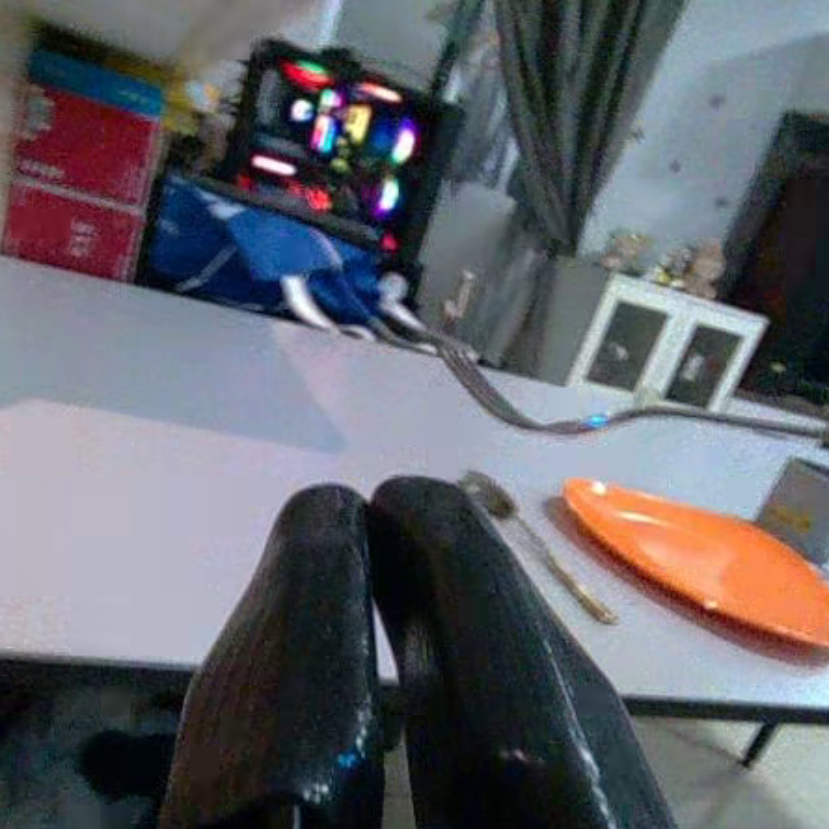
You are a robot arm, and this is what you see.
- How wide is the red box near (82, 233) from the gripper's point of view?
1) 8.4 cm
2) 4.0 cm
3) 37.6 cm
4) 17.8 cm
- 1
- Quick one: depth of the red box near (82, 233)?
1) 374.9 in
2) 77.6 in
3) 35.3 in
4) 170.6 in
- 3
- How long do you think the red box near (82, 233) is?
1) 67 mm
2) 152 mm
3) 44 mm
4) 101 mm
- 2
